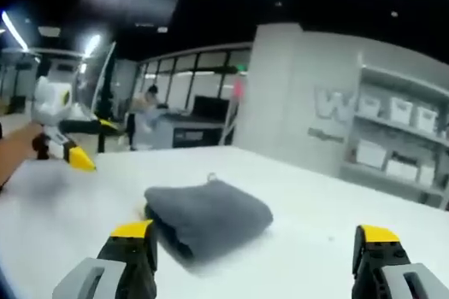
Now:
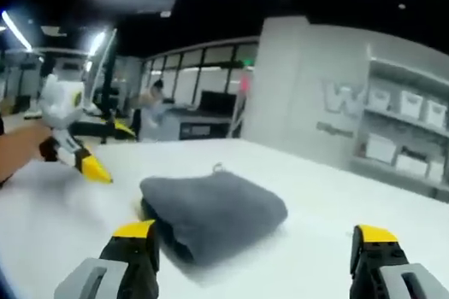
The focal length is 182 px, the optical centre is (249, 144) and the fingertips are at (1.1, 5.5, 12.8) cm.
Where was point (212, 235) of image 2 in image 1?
[208, 237]
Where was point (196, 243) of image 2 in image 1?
[196, 243]
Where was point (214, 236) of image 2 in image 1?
[209, 238]
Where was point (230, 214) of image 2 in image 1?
[223, 220]
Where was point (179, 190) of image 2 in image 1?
[178, 199]
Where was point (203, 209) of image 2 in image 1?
[200, 215]
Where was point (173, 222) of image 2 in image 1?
[176, 226]
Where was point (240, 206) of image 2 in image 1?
[232, 212]
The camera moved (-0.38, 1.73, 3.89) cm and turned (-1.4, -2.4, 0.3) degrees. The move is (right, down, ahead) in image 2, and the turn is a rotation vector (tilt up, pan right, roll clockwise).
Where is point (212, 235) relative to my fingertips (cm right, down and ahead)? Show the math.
In image 1: (208, 237)
Lens distortion: too large to triangulate
Depth by eye ≈ 18.1 cm
Right of the camera ≈ -4.0 cm
Down from the camera ≈ 10.1 cm
From the fingertips = (right, down, depth) - fingertips = (-4.0, 10.1, 18.1) - (1.1, 5.5, 12.8) = (-5.1, 4.6, 5.3) cm
Would the fingertips close on that exact spot? no
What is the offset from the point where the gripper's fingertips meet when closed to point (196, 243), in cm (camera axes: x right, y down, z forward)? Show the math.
In image 1: (196, 243)
Lens distortion: too large to triangulate
Depth by eye ≈ 16.4 cm
Right of the camera ≈ -5.5 cm
Down from the camera ≈ 10.3 cm
From the fingertips = (right, down, depth) - fingertips = (-5.5, 10.3, 16.4) - (1.1, 5.5, 12.8) = (-6.6, 4.8, 3.6) cm
Would the fingertips close on that exact spot? no
